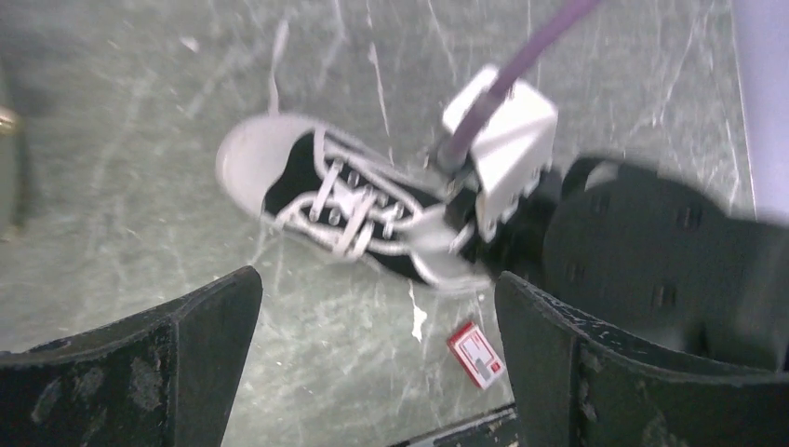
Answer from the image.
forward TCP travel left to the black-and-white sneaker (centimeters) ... 14.2
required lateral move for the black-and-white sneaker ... left
